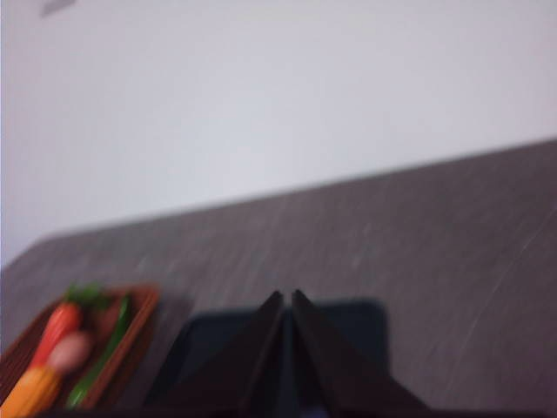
Do you need to move left to be aligned with the green pepper seen at (80, 391)?
(1) Yes
(2) No
1
left/right distance from the fingertips to the brown wicker basket seen at (109, 385)
(1) 0.19 m to the right
(2) 0.19 m to the left
2
How much farther forward along the gripper's axis is the brown wicker basket seen at (109, 385) than the fingertips?
(1) 0.23 m
(2) 0.14 m
1
How far does the hand need to go straight ahead to be even with the green pepper seen at (80, 391)?
(1) 0.77 m
(2) 0.12 m
(3) 0.22 m
(4) 0.41 m
3
